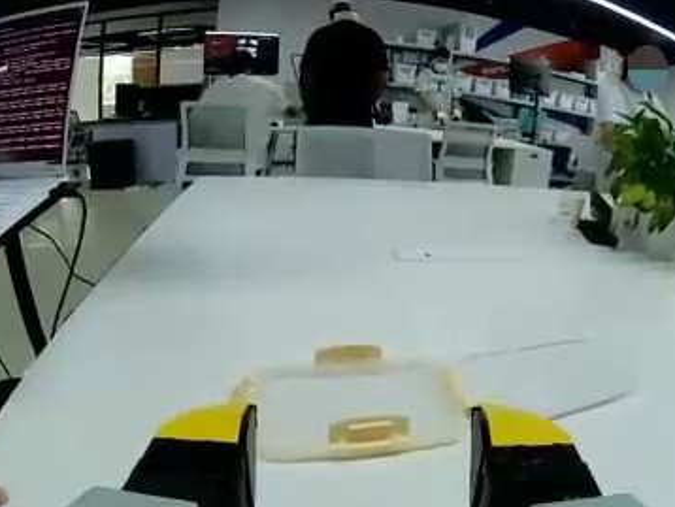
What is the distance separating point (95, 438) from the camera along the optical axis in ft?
0.841

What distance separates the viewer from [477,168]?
10.687 feet

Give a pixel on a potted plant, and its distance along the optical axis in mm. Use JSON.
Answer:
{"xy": [664, 181], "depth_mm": 612}

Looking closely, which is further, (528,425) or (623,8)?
(623,8)

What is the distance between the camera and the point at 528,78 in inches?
153.89

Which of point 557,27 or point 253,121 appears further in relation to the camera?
point 557,27

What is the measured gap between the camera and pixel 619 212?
783 mm

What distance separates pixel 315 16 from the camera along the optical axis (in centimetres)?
512.1

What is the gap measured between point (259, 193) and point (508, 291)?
0.666m

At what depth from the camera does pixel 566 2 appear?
4222 mm

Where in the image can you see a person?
(342,68)

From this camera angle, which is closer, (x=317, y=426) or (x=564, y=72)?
(x=317, y=426)

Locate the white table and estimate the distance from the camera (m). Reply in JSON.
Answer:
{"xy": [334, 247], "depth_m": 0.674}

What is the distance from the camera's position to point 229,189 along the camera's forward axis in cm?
102.1

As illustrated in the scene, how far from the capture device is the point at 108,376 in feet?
1.080

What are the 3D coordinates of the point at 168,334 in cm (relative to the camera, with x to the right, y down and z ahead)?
(-18.6, 9.1, 40.7)

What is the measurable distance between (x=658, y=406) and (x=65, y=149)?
29.63 inches

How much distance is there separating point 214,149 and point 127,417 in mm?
2234

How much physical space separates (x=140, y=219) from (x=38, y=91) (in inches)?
123.10

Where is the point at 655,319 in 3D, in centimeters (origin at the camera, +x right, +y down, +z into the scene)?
(46.4, 10.9, 44.4)
